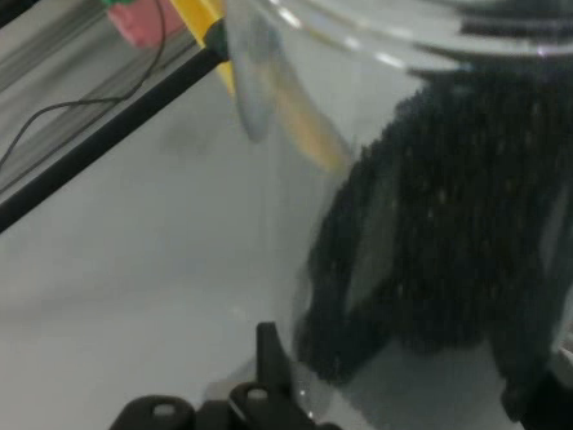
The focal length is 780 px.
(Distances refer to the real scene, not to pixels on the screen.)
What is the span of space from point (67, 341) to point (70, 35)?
1875 mm

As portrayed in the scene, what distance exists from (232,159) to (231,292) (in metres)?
0.397

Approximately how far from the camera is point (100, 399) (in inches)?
47.03

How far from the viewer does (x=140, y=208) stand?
1.595m

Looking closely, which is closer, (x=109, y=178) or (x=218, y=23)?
(x=218, y=23)

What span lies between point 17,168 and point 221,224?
1016mm

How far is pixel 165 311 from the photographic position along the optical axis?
1.287 metres

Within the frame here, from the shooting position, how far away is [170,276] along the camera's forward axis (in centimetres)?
135.6

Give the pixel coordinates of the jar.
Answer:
[438,165]

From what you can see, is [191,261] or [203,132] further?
[203,132]

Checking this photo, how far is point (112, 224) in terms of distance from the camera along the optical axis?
160.0 centimetres

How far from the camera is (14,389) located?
1.320 m

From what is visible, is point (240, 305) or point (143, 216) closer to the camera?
point (240, 305)

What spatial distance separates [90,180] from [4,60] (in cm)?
150.3

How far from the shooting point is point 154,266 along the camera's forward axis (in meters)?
1.407

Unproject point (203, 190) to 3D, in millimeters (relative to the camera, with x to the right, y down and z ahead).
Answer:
(-163, -48, 1526)

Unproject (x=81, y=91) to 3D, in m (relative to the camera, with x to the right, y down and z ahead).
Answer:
(-0.631, -0.383, 2.402)

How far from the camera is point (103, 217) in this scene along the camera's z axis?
1.642 m
